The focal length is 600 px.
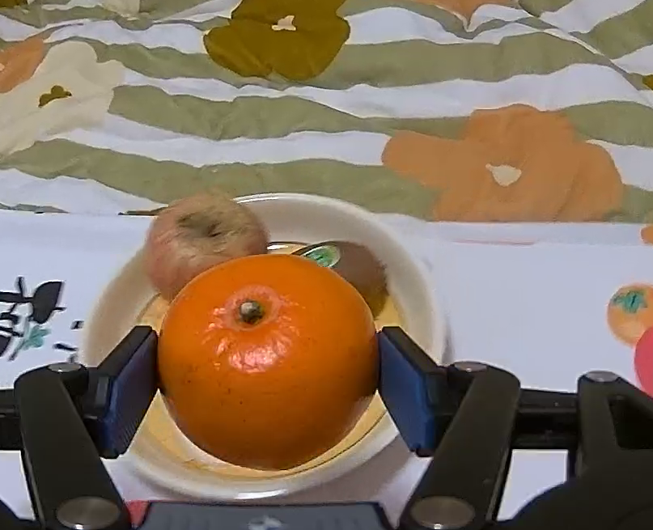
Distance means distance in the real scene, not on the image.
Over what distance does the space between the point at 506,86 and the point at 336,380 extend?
2.386 ft

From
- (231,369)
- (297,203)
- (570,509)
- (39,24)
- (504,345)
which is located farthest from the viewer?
(39,24)

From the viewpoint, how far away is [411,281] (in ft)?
1.105

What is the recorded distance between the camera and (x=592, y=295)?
13.68 inches

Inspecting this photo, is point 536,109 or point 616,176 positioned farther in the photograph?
point 536,109

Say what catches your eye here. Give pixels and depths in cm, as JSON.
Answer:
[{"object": "reddish apple", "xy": [204, 236], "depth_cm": 31.9}, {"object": "orange", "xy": [267, 362], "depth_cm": 12.3}, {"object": "white fruit-print cloth", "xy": [576, 313], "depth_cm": 34.1}, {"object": "cream bowl", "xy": [422, 281], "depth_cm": 33.0}]

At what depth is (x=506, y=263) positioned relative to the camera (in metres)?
0.373

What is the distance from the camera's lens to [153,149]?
2.622 ft

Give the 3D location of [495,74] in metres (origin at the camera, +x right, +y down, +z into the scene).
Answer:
(0.235, -0.254, 0.772)

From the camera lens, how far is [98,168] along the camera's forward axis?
0.783 m

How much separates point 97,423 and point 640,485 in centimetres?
8.5

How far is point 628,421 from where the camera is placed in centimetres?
8.6

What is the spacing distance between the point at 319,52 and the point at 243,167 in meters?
0.240

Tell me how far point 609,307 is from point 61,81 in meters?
0.913

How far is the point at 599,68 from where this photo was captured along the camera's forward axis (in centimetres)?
73.8

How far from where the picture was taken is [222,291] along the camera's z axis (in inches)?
5.26

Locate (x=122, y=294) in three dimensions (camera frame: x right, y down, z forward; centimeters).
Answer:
(-12.2, 2.0, 35.0)

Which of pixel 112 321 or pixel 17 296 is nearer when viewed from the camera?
pixel 112 321
